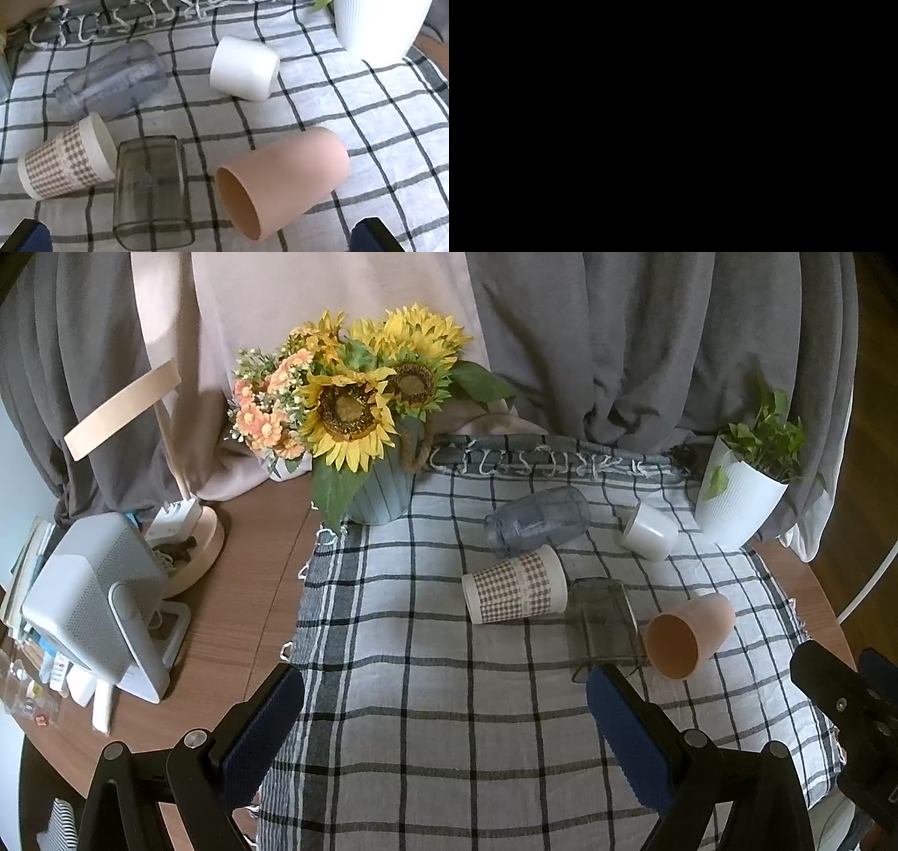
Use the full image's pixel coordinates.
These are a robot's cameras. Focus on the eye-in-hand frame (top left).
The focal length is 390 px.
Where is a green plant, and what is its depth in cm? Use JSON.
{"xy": [384, 9], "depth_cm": 40.2}
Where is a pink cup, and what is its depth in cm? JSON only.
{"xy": [283, 182], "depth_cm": 29.9}
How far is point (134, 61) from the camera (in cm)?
42.6
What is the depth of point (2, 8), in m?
0.522
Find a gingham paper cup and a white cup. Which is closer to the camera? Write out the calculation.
Gingham paper cup: pixel (68, 163), depth ≈ 34.8 cm
White cup: pixel (245, 66), depth ≈ 41.5 cm
Compare the depths: 34.8 < 41.5
Answer: gingham paper cup
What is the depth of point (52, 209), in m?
0.373
